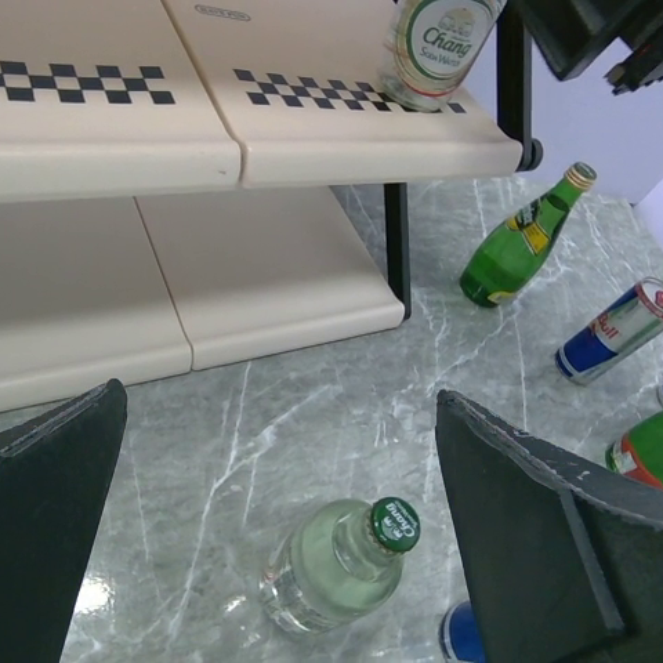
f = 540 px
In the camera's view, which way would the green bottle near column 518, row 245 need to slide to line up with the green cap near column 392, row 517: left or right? left
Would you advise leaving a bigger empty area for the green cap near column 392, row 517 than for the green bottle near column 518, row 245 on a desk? no
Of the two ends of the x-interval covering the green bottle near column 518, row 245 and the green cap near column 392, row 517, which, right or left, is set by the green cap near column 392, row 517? left
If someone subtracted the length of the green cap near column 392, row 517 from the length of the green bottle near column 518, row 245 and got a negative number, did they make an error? yes
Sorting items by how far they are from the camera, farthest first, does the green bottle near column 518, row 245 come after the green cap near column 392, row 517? no
